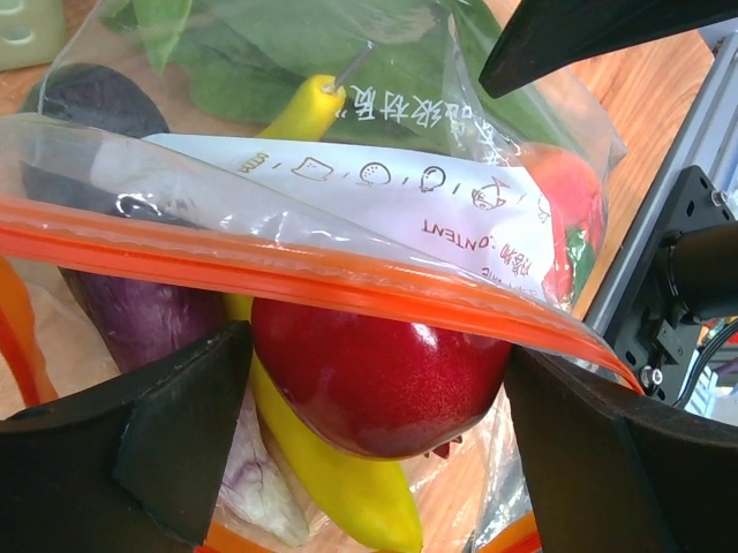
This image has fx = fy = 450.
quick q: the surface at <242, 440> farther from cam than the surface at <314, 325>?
Yep
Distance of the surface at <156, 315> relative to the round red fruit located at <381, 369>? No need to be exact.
0.06 meters
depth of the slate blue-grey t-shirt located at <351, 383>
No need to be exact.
Slate blue-grey t-shirt not visible
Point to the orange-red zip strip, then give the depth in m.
<288, 274>, 0.09 meters
